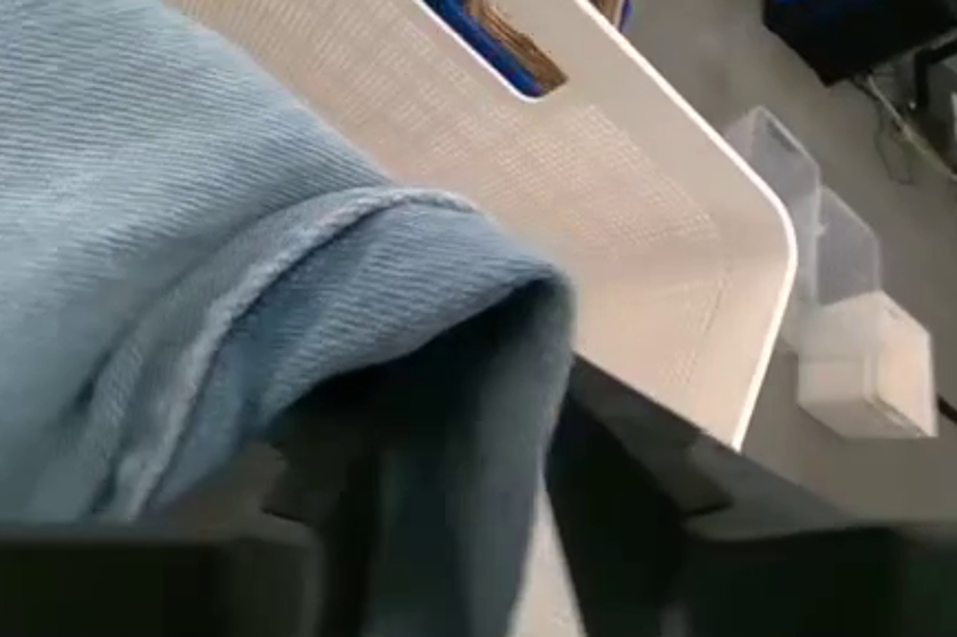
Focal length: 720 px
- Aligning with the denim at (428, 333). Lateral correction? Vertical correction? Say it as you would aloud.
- left: one centimetre; up: two centimetres
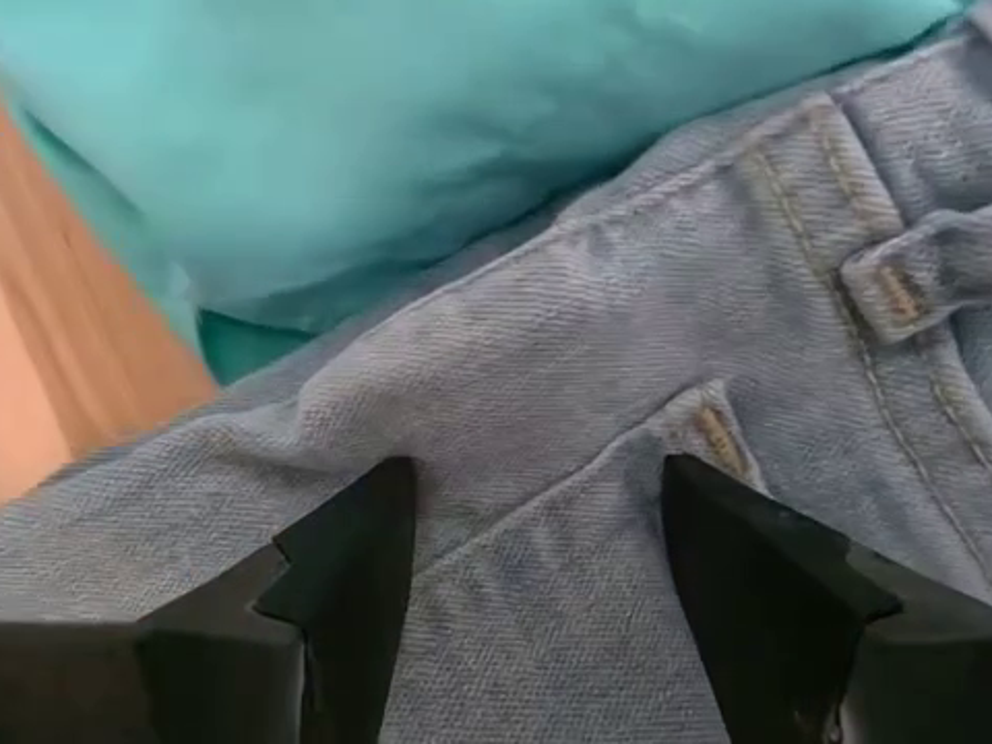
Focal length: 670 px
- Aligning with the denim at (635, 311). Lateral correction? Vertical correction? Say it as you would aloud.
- right: one centimetre; up: three centimetres
